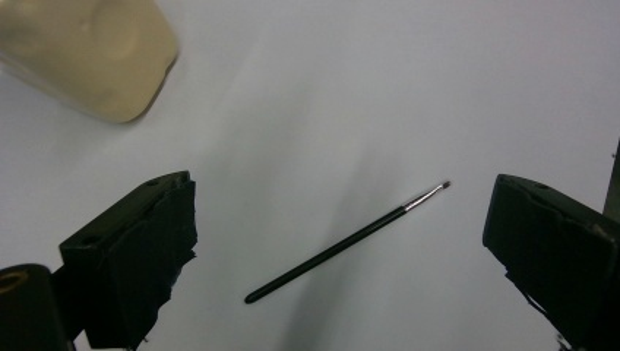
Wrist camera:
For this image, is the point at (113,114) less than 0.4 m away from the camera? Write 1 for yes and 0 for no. 1
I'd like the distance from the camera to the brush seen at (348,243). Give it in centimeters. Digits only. 20.2
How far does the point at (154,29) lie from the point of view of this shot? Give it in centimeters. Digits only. 20.7
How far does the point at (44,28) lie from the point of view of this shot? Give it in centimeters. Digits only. 14.4
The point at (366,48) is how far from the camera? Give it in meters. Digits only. 0.238
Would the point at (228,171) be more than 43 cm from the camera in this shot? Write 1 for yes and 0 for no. 0
